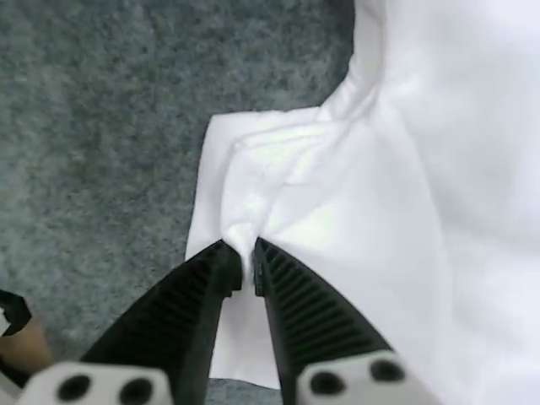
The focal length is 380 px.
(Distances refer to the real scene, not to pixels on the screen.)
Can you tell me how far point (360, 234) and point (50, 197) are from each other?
10.4 centimetres

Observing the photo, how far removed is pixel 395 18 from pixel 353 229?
63 mm

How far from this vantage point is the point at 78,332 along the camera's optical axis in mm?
158

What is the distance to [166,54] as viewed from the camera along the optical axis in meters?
0.10

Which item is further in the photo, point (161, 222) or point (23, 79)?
point (161, 222)

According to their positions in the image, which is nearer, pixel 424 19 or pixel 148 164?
pixel 424 19

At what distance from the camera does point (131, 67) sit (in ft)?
0.35

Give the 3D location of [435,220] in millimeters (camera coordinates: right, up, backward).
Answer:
(55, -7, -123)

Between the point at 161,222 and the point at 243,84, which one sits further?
the point at 161,222

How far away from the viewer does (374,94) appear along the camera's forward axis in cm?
10.6

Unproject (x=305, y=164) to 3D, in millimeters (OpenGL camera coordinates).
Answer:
(12, 10, -115)

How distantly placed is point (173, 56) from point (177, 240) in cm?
6.2

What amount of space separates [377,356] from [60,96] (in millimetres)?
108

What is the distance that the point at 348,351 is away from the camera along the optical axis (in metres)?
0.09

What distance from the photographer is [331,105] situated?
0.11 metres

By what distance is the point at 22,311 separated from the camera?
0.503ft

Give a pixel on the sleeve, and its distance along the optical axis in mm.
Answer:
(252, 159), 114 mm

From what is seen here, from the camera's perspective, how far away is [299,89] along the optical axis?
0.353ft
